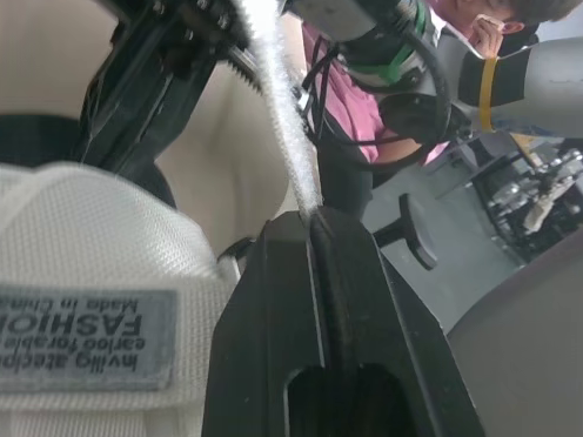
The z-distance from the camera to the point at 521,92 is thirty-one centimetres.
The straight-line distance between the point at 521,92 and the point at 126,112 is twenty-seven centimetres.
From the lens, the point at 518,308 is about twenty-six centimetres away.
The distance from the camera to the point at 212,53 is seventeen centimetres.
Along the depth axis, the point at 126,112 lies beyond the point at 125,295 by six centimetres.
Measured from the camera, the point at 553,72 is thirty centimetres away.
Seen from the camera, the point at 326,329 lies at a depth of six centimetres.
